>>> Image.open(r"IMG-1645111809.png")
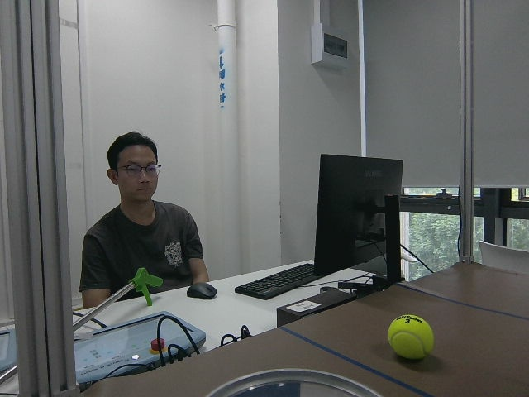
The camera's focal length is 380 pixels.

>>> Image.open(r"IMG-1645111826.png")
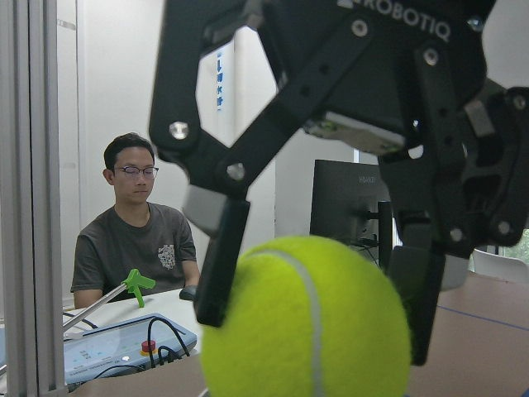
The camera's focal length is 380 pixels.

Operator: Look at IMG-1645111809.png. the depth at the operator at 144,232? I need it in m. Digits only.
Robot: 1.50
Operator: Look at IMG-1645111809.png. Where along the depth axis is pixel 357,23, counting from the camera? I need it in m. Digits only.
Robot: 2.87
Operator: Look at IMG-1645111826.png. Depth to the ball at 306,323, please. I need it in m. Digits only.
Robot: 0.11
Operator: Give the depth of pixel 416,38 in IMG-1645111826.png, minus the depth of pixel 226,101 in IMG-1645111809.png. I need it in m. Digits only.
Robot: -2.39
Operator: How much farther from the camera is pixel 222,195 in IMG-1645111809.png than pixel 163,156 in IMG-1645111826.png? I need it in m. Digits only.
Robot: 2.46
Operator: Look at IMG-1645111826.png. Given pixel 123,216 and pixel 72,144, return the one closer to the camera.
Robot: pixel 123,216
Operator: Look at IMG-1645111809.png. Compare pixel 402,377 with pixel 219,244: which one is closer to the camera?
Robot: pixel 402,377
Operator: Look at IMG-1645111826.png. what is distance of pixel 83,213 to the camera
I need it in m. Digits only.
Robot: 2.29
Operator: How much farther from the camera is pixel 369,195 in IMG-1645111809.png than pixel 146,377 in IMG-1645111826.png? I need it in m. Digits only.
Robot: 0.60
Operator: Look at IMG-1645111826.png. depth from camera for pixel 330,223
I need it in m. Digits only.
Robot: 1.05
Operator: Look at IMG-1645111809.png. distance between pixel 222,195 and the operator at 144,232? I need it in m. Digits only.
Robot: 1.10
